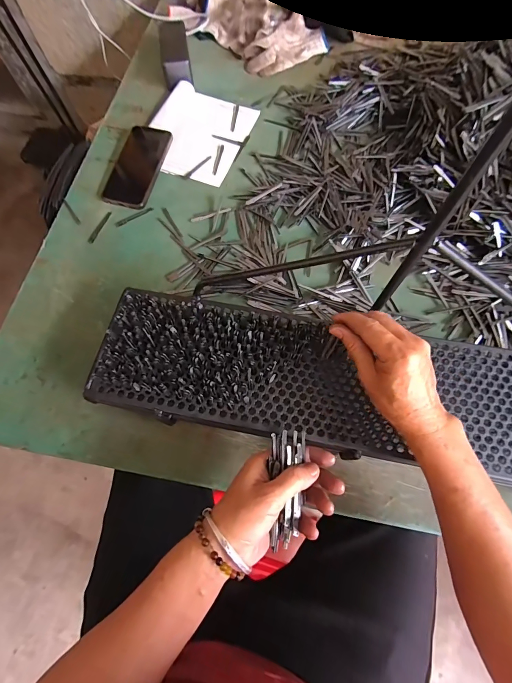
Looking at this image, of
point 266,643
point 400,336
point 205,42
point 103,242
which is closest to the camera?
point 400,336

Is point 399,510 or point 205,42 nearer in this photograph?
point 399,510

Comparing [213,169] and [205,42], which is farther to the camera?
[205,42]

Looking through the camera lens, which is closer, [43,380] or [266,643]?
[266,643]

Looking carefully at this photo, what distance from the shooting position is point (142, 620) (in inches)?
10.02

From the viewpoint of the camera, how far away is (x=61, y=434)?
409mm

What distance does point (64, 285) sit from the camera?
48.7 centimetres

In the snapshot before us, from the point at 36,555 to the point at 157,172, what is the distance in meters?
1.054

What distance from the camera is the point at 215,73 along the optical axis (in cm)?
65.5

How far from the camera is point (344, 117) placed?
1.938 ft

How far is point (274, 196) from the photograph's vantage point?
52.9 centimetres

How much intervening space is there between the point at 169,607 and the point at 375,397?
0.807ft

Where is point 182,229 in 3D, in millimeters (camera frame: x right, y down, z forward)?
(-119, -182, 524)

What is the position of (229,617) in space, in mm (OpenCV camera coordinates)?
(-31, 327, 384)

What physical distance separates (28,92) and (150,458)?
1.456 meters

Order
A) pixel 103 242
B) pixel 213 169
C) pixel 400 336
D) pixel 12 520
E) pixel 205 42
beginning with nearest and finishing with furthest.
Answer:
pixel 400 336
pixel 103 242
pixel 213 169
pixel 205 42
pixel 12 520

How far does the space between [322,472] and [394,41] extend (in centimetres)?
84.7

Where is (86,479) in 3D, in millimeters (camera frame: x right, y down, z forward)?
(-504, 412, 962)

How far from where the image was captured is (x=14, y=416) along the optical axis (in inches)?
16.49

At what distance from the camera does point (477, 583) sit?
0.851ft

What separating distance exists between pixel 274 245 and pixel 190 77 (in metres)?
0.419

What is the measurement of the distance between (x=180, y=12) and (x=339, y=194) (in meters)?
0.572

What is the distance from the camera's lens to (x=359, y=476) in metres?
0.388
